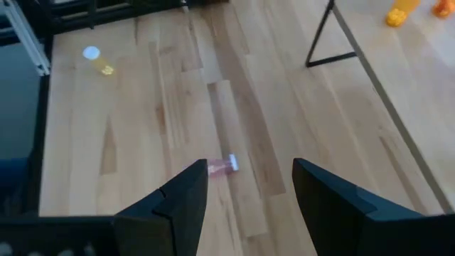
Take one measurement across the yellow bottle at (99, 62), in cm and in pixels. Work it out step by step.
Actual span ≈ 6.5 cm
Endpoints: (86, 48), (111, 74)
Span in pixels = sqrt((111 - 86)^2 + (74 - 48)^2) = 36 px
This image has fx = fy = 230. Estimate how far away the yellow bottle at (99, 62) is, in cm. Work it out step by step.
Distance from the camera = focal length * actual span / span in pixels = 230 * 6.5 / 36 = 41.5 cm
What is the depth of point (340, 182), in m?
0.08
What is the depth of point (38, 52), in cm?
46.6
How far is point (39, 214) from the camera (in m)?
0.37
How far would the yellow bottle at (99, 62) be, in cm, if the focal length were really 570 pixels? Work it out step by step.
Distance from the camera = focal length * actual span / span in pixels = 570 * 6.5 / 36 = 102.9 cm
